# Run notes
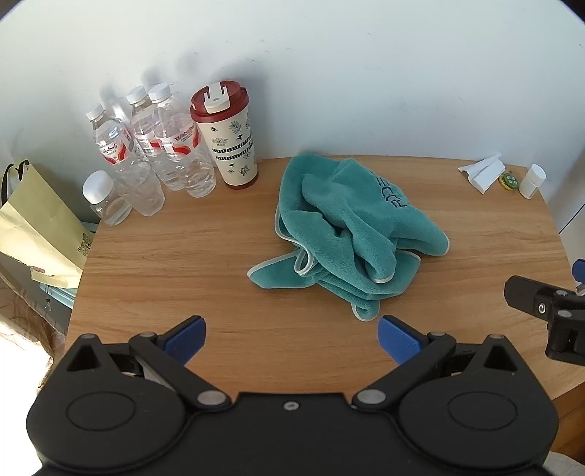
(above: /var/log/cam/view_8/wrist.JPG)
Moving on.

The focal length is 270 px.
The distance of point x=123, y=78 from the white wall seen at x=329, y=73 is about 33.5 centimeters.
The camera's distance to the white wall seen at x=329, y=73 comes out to 34.9 centimeters.
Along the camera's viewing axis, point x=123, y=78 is 32.0 centimeters out.
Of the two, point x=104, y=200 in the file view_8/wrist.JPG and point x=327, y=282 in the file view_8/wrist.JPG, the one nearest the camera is point x=327, y=282 in the file view_8/wrist.JPG.
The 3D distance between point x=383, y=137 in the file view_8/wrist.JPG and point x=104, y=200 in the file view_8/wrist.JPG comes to 54.8 centimeters.
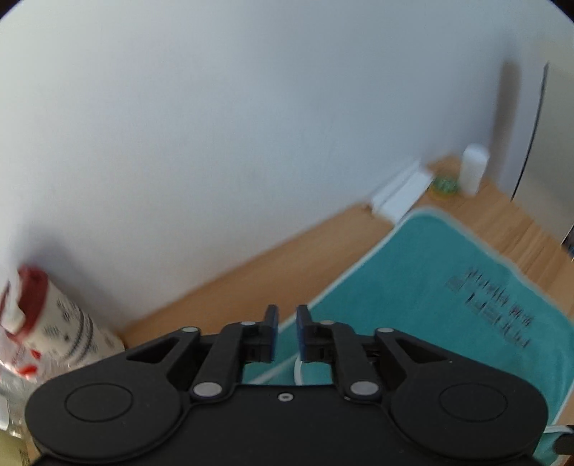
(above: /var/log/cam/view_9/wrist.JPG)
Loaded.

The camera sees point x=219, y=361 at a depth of 7.0 centimeters.
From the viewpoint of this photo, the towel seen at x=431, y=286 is 25.8 centimeters away.
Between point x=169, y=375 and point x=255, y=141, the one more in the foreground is point x=169, y=375.
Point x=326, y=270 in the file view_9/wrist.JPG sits 31.5 centimeters from the camera.
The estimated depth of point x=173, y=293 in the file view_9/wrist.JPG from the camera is 33.1 centimeters.
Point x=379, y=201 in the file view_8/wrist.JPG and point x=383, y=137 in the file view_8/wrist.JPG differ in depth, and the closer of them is point x=379, y=201 in the file view_8/wrist.JPG.
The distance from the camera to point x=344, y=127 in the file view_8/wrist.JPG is 44.5 centimeters.
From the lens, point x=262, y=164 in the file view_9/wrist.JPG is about 27.9 centimeters away.
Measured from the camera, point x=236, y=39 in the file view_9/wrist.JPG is 17.8 centimeters away.
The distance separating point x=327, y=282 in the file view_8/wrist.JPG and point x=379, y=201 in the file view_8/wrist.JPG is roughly 13.8 centimeters.
